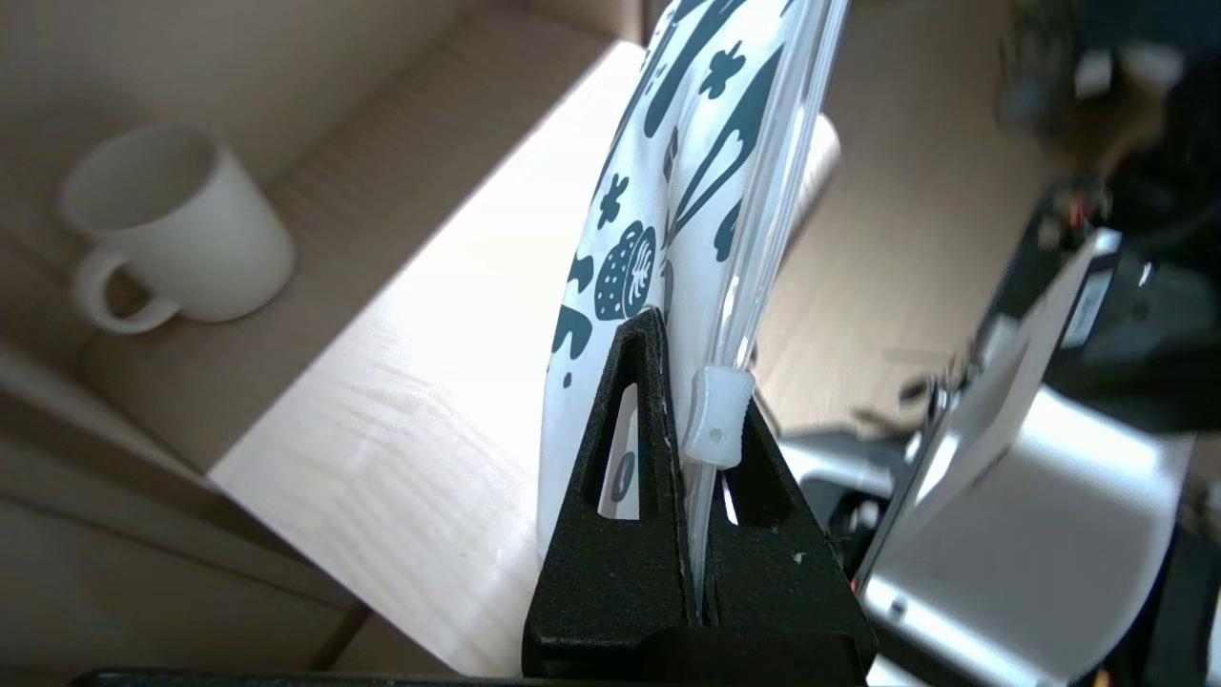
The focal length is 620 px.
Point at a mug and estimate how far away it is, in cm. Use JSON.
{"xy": [180, 225], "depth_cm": 33.7}
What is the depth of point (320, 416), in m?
0.37
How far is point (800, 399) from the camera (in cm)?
116.7
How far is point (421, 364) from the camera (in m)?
0.39
